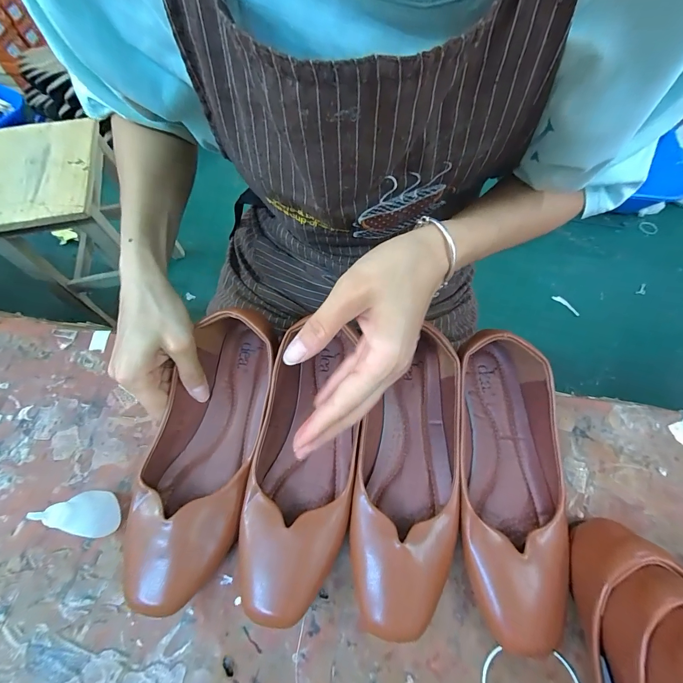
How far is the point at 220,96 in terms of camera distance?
20.8 centimetres

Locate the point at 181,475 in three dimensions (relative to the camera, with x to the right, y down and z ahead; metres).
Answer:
(-0.136, 0.113, 0.276)

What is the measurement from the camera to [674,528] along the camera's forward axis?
27.5 centimetres

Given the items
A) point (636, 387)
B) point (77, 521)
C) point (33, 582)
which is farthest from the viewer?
point (636, 387)

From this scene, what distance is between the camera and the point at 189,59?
0.196 metres

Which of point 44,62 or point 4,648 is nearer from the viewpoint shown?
point 4,648

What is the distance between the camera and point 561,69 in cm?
17.9

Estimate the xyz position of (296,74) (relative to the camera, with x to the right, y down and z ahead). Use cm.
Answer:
(-2.1, -12.3, 15.0)

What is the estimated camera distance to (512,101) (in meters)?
0.192

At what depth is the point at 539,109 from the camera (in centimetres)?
20.5

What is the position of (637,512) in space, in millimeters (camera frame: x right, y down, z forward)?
(255, 147, 280)

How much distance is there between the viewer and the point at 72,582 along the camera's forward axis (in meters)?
0.253

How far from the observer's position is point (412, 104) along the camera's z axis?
16.4 centimetres

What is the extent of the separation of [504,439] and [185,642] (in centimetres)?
30.0

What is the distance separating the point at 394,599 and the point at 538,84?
0.344m

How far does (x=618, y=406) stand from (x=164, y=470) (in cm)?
42.5

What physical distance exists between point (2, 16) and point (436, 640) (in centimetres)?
226.7

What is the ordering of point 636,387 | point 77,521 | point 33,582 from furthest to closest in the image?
point 636,387 > point 33,582 > point 77,521

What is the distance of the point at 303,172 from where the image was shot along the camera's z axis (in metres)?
0.210

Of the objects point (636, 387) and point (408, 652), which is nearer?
point (408, 652)

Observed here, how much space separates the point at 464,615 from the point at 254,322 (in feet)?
0.928

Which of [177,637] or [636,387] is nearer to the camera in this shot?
[177,637]

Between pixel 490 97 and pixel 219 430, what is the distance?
1.028 ft
